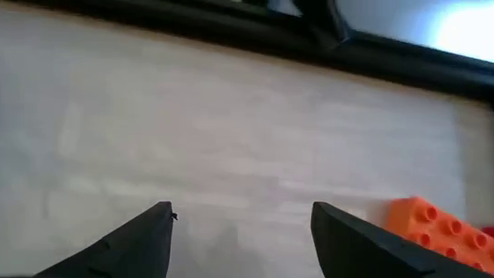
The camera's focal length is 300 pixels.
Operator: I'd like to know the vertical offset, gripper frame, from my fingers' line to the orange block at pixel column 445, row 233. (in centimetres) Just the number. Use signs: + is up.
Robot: -3.8
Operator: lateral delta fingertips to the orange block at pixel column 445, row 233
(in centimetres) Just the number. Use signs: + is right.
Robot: 11.8
